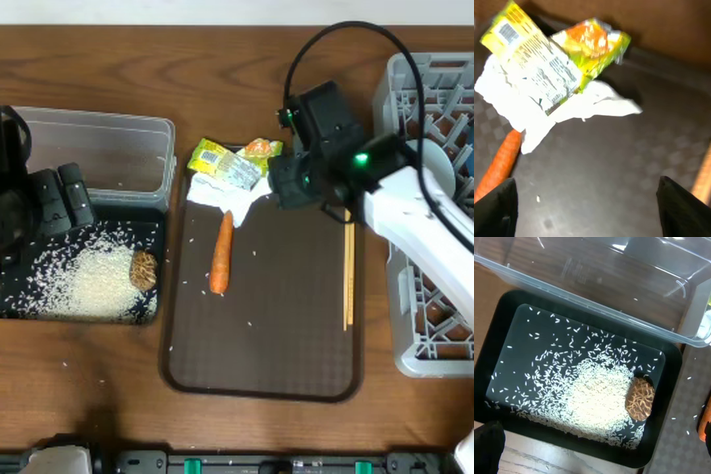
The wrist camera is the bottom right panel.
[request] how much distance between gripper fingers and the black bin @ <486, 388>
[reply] 285 mm
